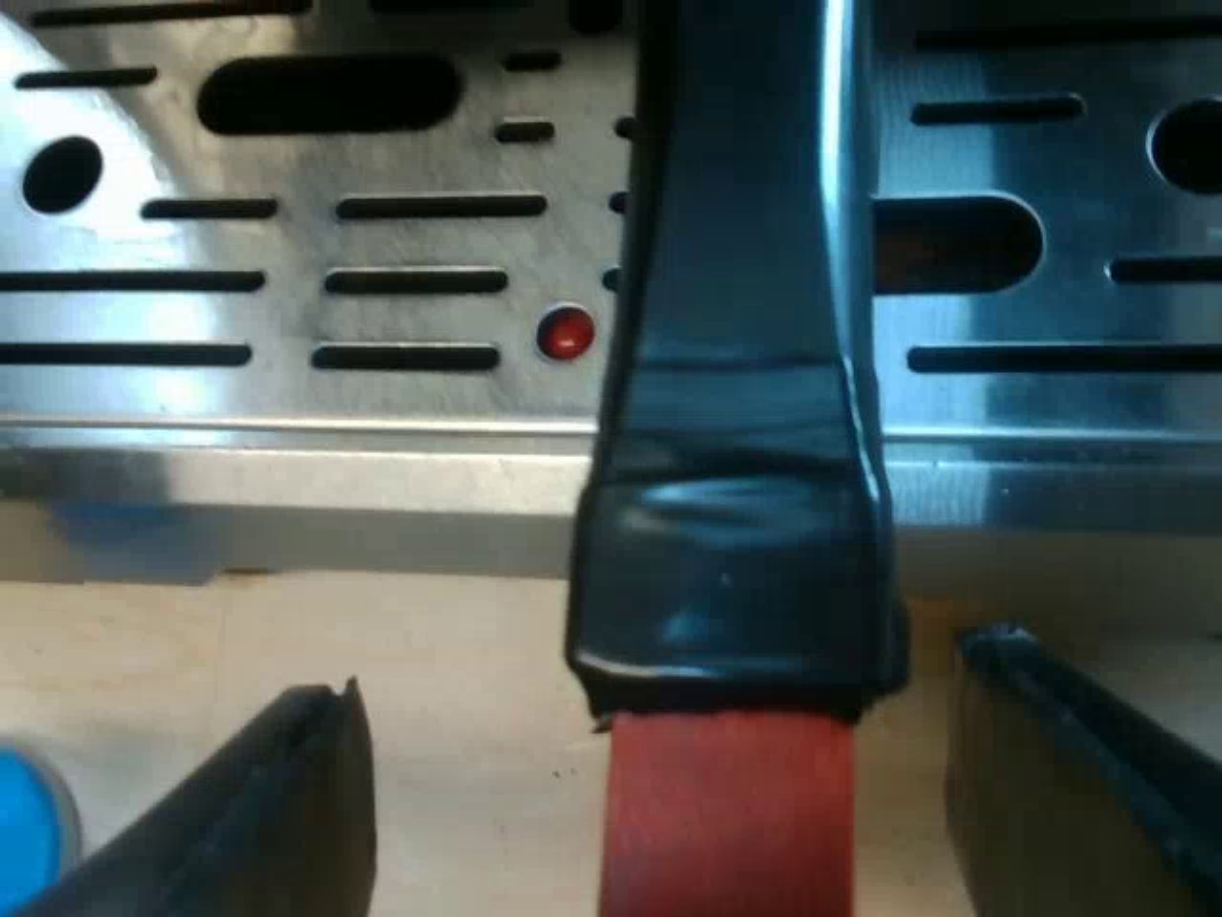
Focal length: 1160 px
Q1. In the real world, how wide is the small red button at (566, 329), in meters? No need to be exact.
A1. Best guess: 0.01 m.

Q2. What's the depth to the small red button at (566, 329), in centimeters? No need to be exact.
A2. Somewhere near 21 cm.

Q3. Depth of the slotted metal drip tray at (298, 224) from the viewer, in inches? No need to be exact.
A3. That's 9 in.

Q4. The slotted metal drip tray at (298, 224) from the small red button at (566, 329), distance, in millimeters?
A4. Looks like 59 mm.

